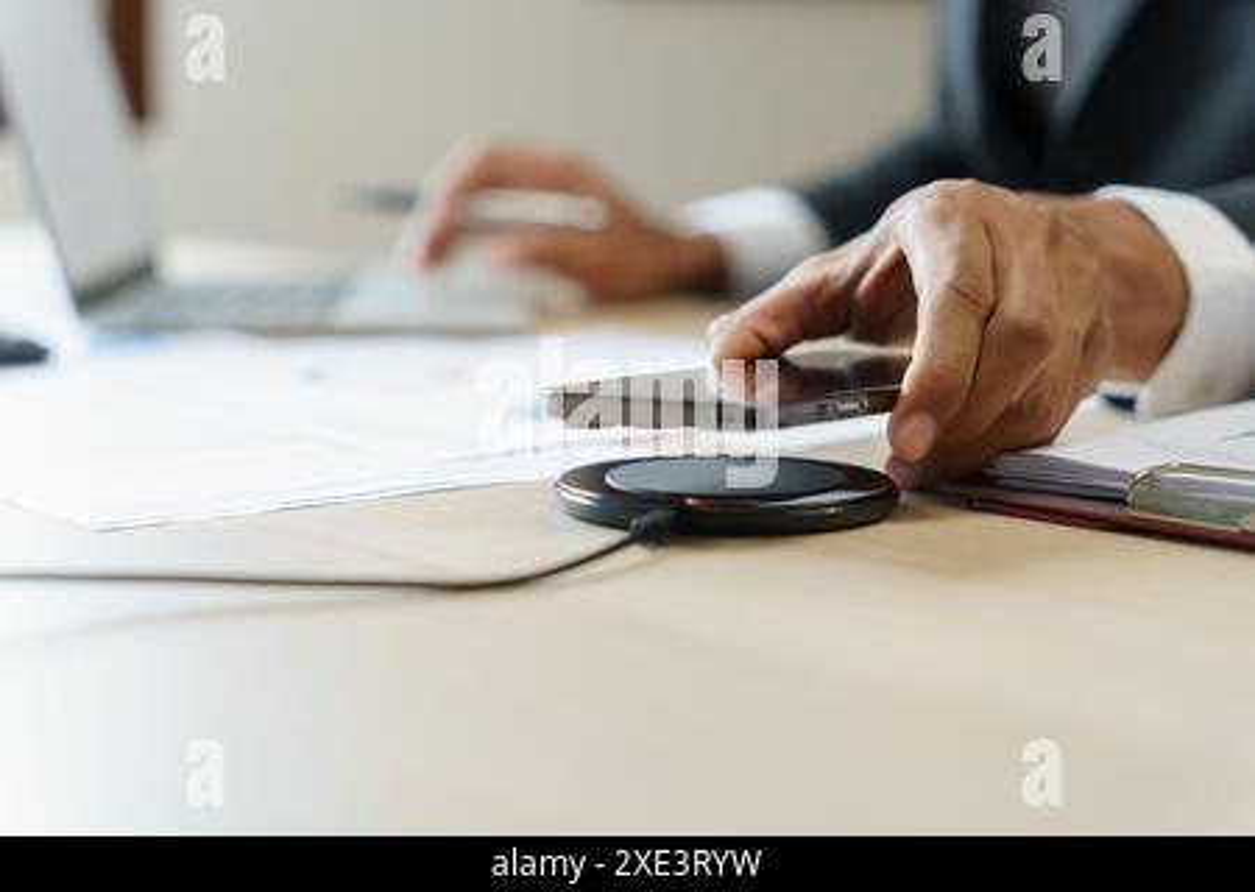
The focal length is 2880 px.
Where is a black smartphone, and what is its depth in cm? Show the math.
Location: (740, 394)
Edges: (548, 408), (902, 380)
Span in pixels = sqrt((902 - 548)^2 + (408 - 380)^2) = 355 px
Actual span ≈ 10.4 cm
Distance from the camera = focal length * actual span / span in pixels = 2880 * 10.4 / 355 = 84.4 cm
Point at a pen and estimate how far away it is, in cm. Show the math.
Location: (492, 207)
Edges: (344, 199), (609, 216)
Span in pixels = sqrt((609 - 344)^2 + (216 - 199)^2) = 266 px
Actual span ≈ 13.1 cm
Distance from the camera = focal length * actual span / span in pixels = 2880 * 13.1 / 266 = 141.8 cm
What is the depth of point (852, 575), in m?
0.802
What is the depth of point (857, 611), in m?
0.779
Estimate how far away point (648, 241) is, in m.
1.358
